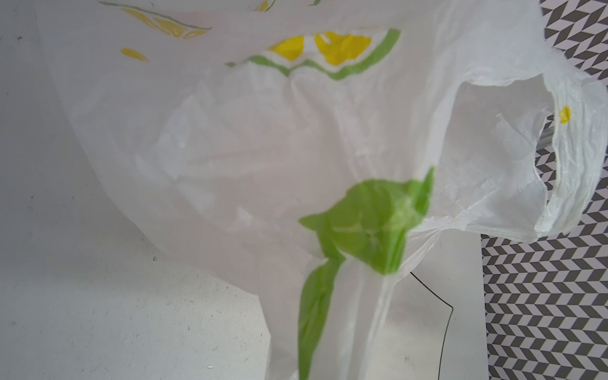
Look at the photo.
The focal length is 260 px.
Which of the spot at pixel (417, 370) and the spot at pixel (193, 337) is at the front, depth-wise?
the spot at pixel (193, 337)
Judging from the image, how far is the spot at pixel (405, 377) from the spot at pixel (456, 279), in inches?
roughly 11.2 inches
Which one is farther, camera-wise: the spot at pixel (59, 302) or the spot at pixel (230, 364)?
the spot at pixel (230, 364)
I need to know: is the spot at pixel (405, 377) nearer the camera than the spot at pixel (37, 187) is?
no
the depth at the spot at pixel (456, 279), in inches?
roughly 23.4 inches
